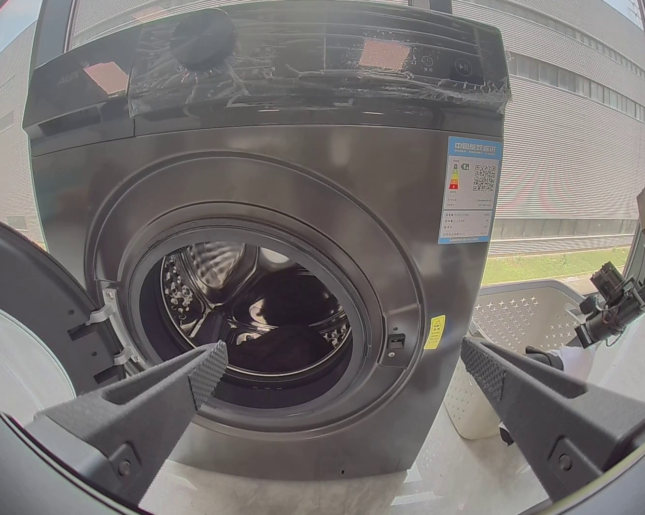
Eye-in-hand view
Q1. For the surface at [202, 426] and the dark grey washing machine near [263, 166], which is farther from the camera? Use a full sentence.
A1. Given the surface at [202, 426] and the dark grey washing machine near [263, 166], the farther one from the lens is the surface at [202, 426].

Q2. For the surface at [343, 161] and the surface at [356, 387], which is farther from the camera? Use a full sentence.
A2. Given the surface at [343, 161] and the surface at [356, 387], the farther one from the lens is the surface at [356, 387].

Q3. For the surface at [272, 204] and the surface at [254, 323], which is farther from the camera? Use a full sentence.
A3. Given the surface at [272, 204] and the surface at [254, 323], the farther one from the lens is the surface at [254, 323].

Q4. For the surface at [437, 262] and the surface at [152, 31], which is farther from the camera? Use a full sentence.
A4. Given the surface at [437, 262] and the surface at [152, 31], the farther one from the lens is the surface at [437, 262].

